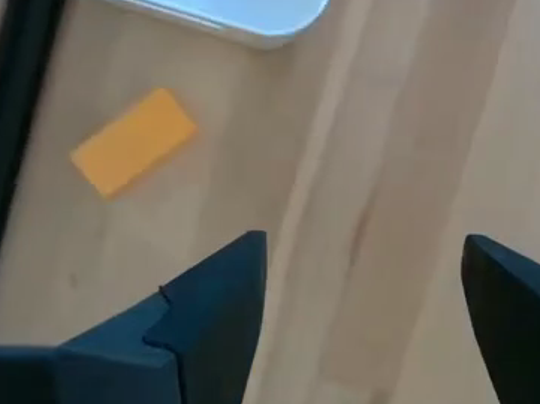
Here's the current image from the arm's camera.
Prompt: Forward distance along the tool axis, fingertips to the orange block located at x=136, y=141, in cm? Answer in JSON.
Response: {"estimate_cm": 16.1}

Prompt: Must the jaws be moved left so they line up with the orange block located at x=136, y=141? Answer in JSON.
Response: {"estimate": true}

